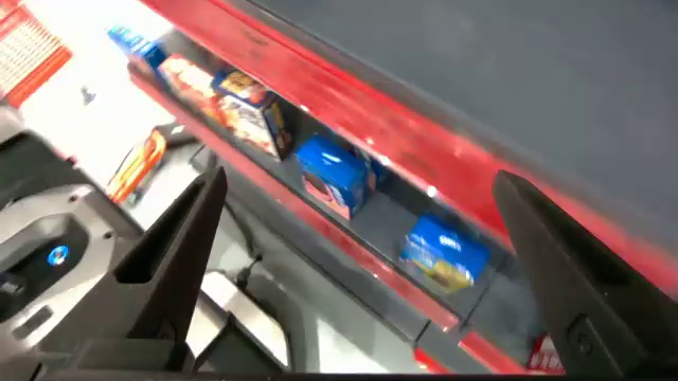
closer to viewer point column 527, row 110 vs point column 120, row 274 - Point column 120, row 274
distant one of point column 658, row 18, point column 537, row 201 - Point column 658, row 18
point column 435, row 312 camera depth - 53 cm
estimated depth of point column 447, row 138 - 19 cm
